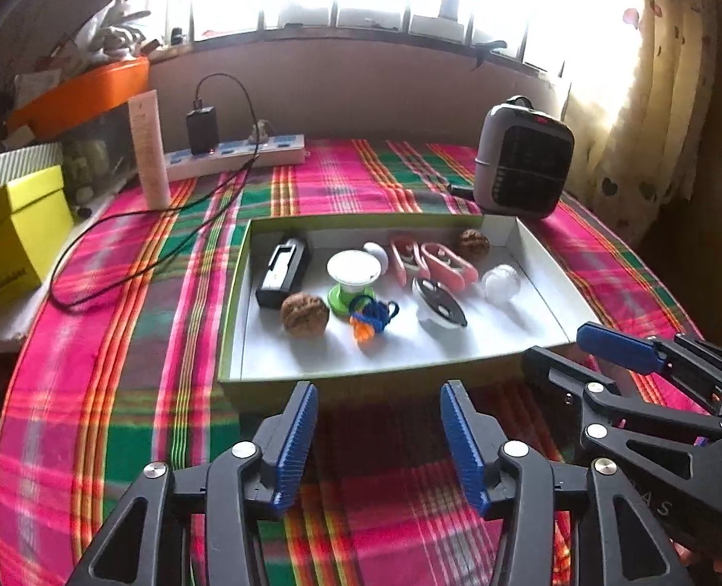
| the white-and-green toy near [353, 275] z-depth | 19.6 centimeters |
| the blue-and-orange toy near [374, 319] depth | 19.0 centimeters |
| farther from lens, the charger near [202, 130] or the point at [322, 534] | the charger near [202, 130] |
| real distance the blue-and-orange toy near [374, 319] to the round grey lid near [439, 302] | 4.5 centimeters |
